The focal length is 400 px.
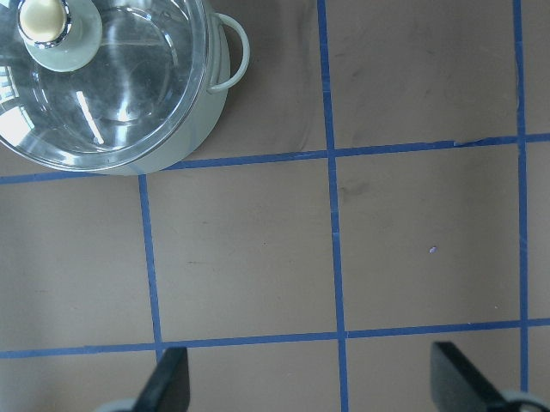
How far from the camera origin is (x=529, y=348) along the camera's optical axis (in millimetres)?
518

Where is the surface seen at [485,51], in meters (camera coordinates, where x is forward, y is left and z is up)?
(0.481, -0.250, 0.185)

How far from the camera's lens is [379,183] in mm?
502

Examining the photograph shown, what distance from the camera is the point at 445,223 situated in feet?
1.656

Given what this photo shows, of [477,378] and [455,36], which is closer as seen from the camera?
[477,378]

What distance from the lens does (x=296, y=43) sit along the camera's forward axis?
0.487m

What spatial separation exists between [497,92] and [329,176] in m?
0.229

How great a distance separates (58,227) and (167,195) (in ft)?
0.497

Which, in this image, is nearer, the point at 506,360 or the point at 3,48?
the point at 3,48

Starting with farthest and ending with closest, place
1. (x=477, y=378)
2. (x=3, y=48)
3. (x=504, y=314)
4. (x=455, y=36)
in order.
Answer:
(x=504, y=314), (x=455, y=36), (x=3, y=48), (x=477, y=378)

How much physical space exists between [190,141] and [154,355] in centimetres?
30.1

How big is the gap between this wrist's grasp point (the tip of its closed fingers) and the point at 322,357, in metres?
0.398

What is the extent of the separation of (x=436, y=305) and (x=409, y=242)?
0.092m

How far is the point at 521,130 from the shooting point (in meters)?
0.490

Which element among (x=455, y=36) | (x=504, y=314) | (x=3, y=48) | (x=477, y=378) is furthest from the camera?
(x=504, y=314)

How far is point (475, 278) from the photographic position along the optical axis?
0.511 meters

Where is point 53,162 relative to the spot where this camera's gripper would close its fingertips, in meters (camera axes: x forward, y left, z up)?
(0.222, 0.229, 0.099)

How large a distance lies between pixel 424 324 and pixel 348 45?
1.215 feet

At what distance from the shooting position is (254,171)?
50.5 cm

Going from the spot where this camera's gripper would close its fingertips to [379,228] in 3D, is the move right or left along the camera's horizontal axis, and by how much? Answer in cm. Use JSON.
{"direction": "right", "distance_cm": 11.6}

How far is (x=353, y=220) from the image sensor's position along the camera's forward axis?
508 mm

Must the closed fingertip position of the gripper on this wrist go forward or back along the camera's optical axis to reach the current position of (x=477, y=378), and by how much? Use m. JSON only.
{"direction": "back", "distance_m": 0.043}

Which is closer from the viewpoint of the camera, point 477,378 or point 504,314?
point 477,378

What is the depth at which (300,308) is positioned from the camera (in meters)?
0.522

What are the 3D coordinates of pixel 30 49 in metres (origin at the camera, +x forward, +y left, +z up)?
(0.323, 0.204, 0.126)

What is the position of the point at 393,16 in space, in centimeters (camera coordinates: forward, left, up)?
(48.0, -13.7, 22.7)

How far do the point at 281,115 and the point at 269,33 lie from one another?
3.96 inches
